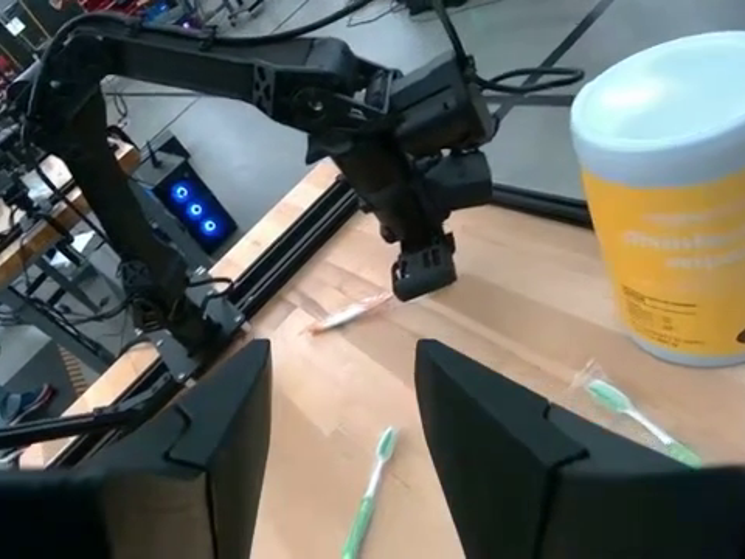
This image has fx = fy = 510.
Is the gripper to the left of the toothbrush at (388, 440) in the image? Yes
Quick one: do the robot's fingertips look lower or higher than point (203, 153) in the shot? Lower
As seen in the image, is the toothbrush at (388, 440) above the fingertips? No
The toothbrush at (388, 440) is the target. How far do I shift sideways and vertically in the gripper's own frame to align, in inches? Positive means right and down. 2.7, 9.9
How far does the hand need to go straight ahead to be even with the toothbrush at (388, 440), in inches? 11.4
